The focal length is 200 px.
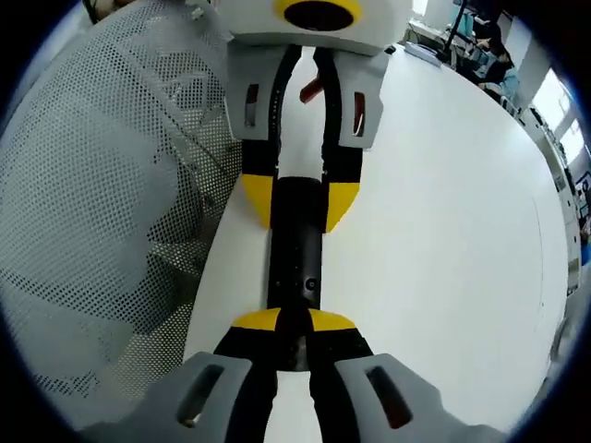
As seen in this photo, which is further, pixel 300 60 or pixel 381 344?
pixel 300 60

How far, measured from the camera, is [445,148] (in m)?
0.188

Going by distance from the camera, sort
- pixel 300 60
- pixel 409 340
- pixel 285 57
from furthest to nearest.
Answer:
pixel 300 60 > pixel 409 340 > pixel 285 57

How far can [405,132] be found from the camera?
7.63 inches

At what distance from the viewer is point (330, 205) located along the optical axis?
0.129 metres

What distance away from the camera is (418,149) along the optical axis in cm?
18.5

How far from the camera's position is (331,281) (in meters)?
0.142

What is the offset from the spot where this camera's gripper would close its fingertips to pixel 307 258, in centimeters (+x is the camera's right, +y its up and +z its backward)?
(-0.1, 2.9, -0.9)

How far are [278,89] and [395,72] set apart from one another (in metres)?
0.340

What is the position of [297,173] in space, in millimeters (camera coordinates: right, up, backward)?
(4, 45, -174)

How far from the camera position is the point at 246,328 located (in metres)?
0.081

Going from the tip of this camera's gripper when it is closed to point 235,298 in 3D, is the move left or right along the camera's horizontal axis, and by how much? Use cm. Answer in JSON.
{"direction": "left", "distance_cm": 5.6}

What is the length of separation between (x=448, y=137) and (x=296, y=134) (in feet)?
0.728

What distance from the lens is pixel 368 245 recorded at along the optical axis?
150mm

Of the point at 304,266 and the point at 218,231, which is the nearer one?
the point at 304,266

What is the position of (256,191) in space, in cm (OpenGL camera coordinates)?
(-2.4, 2.0, -12.5)

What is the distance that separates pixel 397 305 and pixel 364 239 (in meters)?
0.064

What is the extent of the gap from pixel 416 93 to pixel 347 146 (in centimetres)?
28.2

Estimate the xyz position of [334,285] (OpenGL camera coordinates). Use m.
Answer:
(0.031, -0.049, -0.141)

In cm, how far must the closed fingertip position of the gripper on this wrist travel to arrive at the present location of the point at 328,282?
2.2

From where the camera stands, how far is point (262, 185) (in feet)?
0.400

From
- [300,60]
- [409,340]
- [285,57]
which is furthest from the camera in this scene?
[300,60]

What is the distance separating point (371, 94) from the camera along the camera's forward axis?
87 mm

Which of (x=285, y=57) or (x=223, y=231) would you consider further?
(x=223, y=231)

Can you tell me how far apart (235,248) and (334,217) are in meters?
0.082

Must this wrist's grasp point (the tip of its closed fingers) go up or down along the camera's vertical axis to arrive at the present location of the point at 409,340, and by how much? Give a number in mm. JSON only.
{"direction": "down", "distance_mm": 46}

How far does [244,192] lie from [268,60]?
0.114 meters
